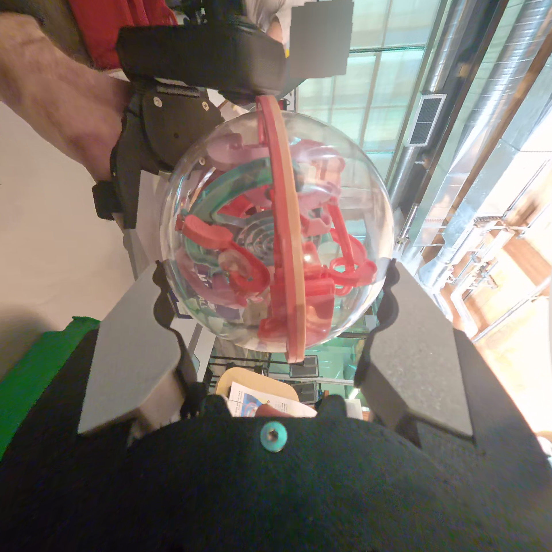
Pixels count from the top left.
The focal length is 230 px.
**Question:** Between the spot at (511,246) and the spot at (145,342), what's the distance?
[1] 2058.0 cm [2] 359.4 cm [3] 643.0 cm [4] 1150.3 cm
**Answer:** [2]

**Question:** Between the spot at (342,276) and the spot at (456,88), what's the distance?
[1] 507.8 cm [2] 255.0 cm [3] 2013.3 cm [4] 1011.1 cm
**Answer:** [1]

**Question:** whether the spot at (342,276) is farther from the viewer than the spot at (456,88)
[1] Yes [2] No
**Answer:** [2]

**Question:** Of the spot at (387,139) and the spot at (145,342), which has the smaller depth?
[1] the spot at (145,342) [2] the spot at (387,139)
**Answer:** [1]

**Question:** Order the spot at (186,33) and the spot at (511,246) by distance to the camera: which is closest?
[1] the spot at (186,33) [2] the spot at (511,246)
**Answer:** [1]

